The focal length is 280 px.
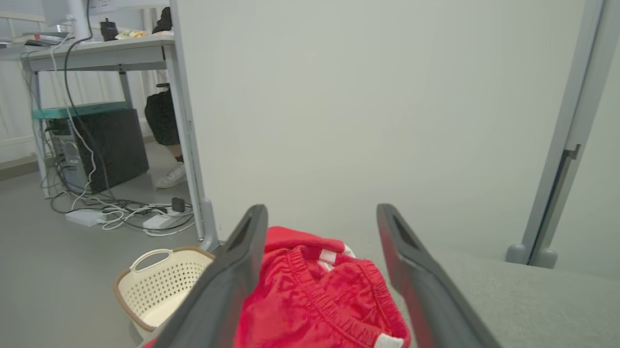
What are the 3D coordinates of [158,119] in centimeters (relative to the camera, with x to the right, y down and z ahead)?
(-83.2, -30.1, 158.5)

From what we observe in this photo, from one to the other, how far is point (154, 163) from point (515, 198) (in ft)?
8.164

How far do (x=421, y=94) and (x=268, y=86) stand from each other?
1.304 feet

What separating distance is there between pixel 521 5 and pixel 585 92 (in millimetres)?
223

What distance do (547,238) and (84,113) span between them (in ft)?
6.880

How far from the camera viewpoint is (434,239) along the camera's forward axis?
28.80 inches

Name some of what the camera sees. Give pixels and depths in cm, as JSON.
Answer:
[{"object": "garment", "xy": [316, 321], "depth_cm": 22.3}, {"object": "desk", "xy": [97, 52], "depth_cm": 106.9}]

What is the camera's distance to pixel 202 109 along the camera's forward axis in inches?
34.38

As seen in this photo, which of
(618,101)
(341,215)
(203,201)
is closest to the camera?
(618,101)

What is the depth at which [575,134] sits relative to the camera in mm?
552

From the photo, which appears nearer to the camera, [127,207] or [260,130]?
[260,130]

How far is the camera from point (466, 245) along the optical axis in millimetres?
704

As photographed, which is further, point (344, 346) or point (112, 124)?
point (112, 124)

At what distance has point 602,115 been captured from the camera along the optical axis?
524mm

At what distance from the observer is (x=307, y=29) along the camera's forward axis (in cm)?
69.4

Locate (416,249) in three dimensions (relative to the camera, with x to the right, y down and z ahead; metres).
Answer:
(0.032, 0.022, 0.079)

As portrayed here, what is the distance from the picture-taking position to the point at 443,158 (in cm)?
66.6

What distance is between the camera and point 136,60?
3.414 ft
